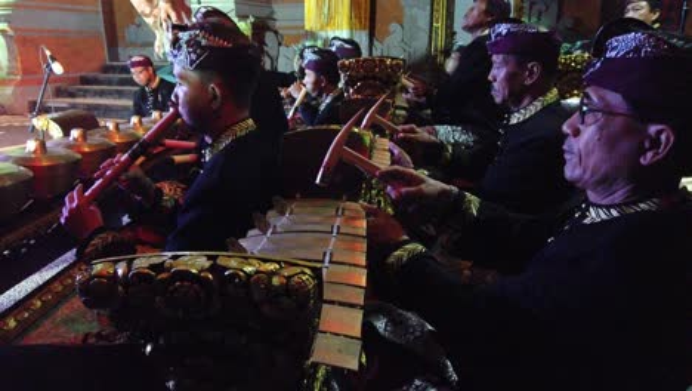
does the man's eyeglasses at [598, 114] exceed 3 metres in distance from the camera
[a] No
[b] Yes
[a]
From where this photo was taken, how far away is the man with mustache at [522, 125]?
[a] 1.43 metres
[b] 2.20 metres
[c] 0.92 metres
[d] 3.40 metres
[b]
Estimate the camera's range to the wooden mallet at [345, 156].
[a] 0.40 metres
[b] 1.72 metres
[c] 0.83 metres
[b]
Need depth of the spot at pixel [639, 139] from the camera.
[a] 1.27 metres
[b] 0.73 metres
[a]
